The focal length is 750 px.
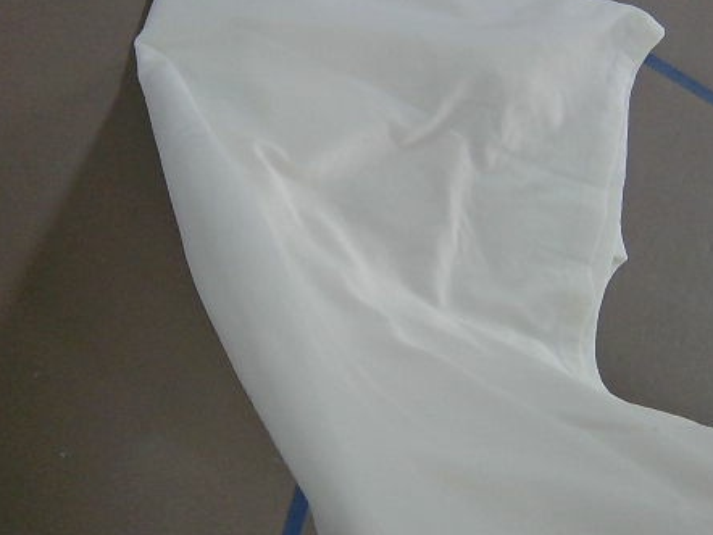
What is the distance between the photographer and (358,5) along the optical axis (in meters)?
0.419

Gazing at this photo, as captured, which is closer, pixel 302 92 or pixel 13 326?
pixel 13 326

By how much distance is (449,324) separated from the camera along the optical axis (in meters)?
0.424

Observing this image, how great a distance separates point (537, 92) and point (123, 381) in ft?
0.967

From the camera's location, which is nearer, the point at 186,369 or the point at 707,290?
the point at 186,369

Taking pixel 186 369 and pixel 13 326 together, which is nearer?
pixel 13 326

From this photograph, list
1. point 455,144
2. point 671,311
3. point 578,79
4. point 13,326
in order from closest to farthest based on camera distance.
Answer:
point 13,326
point 455,144
point 578,79
point 671,311

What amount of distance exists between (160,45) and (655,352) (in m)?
0.381

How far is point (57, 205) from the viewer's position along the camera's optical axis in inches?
13.87

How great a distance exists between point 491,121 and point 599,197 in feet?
0.316

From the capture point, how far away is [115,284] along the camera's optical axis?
362 millimetres

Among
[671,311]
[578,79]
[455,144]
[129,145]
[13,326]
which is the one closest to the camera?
[13,326]

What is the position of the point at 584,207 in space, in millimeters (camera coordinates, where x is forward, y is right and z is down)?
(481, 147, -39)

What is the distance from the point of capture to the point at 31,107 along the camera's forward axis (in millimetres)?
349

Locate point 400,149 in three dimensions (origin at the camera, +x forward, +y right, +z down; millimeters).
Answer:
(424, 25, -67)

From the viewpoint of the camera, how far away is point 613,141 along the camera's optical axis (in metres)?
0.497

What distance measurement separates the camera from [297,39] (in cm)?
40.1

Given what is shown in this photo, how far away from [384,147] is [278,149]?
64mm

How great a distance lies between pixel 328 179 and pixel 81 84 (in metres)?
0.130

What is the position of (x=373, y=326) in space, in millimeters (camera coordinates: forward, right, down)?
(395, 9, 31)

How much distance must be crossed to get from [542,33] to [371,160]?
0.152 m

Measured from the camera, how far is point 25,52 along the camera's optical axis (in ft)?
1.144

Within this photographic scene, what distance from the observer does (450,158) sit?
0.437 metres
